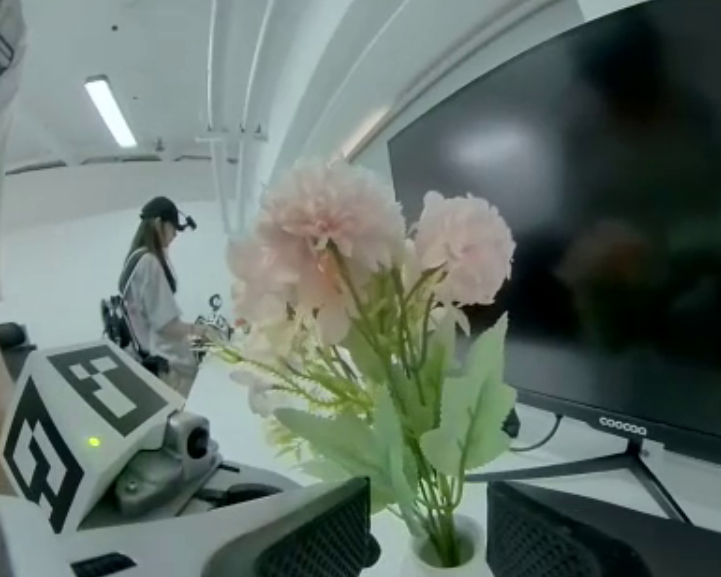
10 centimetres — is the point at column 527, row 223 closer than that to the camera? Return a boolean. false
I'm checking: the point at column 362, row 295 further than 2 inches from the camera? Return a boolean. true
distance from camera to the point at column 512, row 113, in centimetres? around 22.7 centimetres
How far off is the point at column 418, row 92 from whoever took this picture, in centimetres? around 96.7 centimetres
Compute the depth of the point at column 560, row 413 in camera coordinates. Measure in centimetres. around 21.2 centimetres
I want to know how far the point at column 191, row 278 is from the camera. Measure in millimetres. around 3220 millimetres
